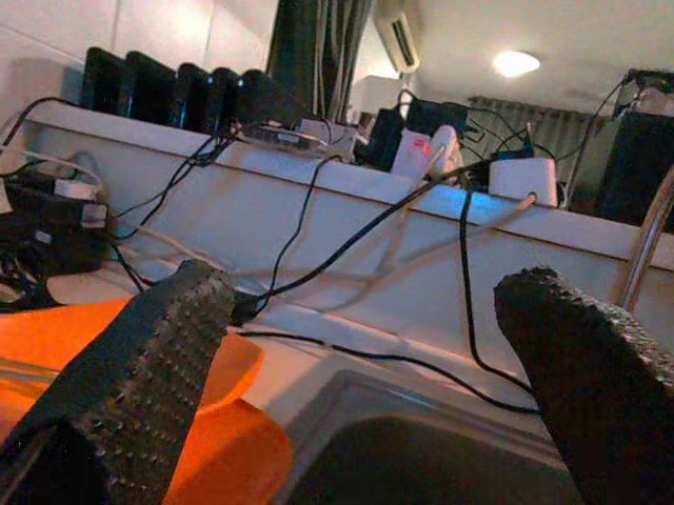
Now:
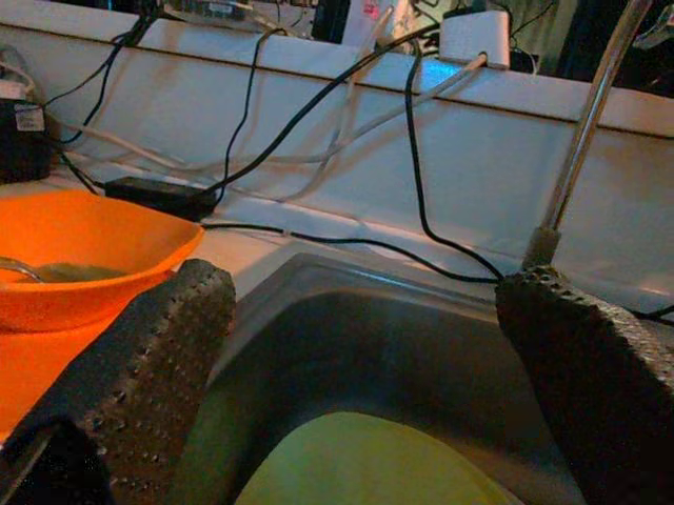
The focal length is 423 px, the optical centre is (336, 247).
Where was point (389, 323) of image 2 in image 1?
[434, 454]
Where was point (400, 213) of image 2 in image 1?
[442, 332]
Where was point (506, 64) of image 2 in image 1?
[553, 204]
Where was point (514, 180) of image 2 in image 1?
hidden
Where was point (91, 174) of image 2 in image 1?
[141, 270]
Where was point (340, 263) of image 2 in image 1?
[383, 383]
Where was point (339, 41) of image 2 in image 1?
[389, 169]
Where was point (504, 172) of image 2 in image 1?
hidden
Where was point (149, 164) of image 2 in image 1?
hidden
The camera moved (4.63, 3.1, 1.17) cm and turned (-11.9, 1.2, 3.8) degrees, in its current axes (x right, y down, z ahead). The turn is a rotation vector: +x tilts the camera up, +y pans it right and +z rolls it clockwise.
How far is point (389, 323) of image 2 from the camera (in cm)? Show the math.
Match in image 1: (434, 454)
Lens distortion: small
Corrected for the turn = (434, 454) rotated by (11.9, -1.2, -3.8) degrees = (428, 347)
Parallax in x = 428 - 389 = 39 px
Pixels from centre = 428 - 336 = 92 px
Depth = (focal length * move right - pixels from centre * move ahead) / parallax = (423 * 4.63 - 92 * 1.17) / 39 = (1958.49 - 107.64) / 39 = 1850.85 / 39 = 47.5 cm
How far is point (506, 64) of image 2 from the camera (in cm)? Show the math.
Match in image 1: (553, 204)
Lens distortion: small
Corrected for the turn = (553, 204) rotated by (11.9, -1.2, -3.8) degrees = (546, 98)
Parallax in x = 546 - 506 = 40 px
Pixels from centre = 546 - 336 = 210 px
Depth = (focal length * move right - pixels from centre * move ahead) / parallax = (423 * 4.63 - 210 * 1.17) / 40 = (1958.49 - 245.7) / 40 = 1712.79 / 40 = 42.8 cm
